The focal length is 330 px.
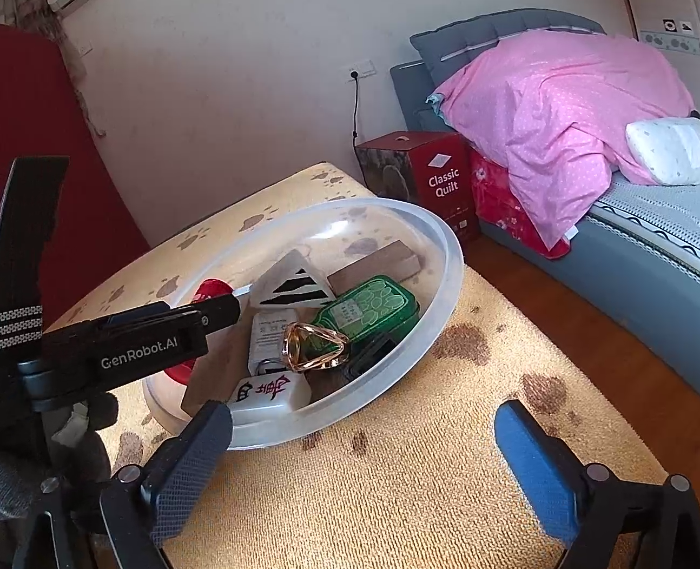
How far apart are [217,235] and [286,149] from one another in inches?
51.18

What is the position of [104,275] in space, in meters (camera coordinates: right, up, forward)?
(-0.923, 0.052, 1.007)

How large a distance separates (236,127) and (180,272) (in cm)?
137.1

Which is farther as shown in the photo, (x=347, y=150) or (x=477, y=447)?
(x=347, y=150)

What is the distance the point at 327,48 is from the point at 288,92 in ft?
1.03

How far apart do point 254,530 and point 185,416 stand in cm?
6.9

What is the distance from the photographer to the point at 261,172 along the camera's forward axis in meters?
1.60

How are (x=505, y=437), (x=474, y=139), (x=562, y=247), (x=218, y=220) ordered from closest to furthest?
(x=505, y=437) → (x=218, y=220) → (x=562, y=247) → (x=474, y=139)

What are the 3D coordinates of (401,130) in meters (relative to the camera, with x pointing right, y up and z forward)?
(0.271, 0.850, 1.683)

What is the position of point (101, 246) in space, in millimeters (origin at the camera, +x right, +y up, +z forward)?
(-994, 172, 1062)

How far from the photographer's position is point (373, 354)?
0.15 metres

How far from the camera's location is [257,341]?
17.9cm

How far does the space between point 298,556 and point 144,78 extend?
187.6cm

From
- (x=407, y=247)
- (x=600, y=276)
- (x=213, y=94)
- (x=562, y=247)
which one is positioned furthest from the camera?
(x=213, y=94)

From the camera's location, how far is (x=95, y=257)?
0.98 metres

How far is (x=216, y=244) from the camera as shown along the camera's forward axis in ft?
1.37

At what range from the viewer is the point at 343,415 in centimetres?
12.0

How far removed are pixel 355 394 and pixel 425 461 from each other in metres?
0.04

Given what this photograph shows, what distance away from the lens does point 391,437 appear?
0.453ft

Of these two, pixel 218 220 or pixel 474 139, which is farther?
pixel 474 139

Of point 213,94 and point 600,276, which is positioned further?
point 213,94

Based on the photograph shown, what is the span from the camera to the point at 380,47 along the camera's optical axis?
144.5 cm

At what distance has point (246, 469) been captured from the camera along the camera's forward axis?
0.15 meters
